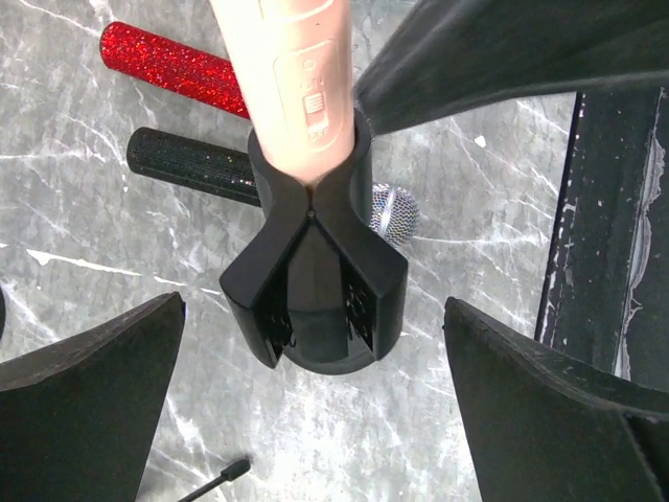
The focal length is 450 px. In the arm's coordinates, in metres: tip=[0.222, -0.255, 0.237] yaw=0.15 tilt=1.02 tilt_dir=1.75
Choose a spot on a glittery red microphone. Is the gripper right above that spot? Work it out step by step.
Glittery red microphone: pixel (171, 68)
Where the gripper would land: (312, 306)
Error right in the image ≈ -0.133 m
Error up in the image ≈ 0.193 m
Image right, in the arm's axes = (cos(yaw), sin(yaw)) = (cos(0.15), sin(0.15)) = (0.989, 0.149)
Image up, in the arm's axes = (-sin(yaw), cos(yaw)) = (-0.149, 0.989)
Move = error right * image right + error up * image up = -0.133 * (0.989, 0.149) + 0.193 * (-0.149, 0.989) = (-0.160, 0.171) m
Target = tip + move = (0.222, -0.255) + (-0.160, 0.171) = (0.062, -0.084) m
Length of the move = sqrt((-0.160)^2 + 0.171^2) = 0.234 m
Lined up (within 0.02 m)? 0.234 >= 0.02, so no
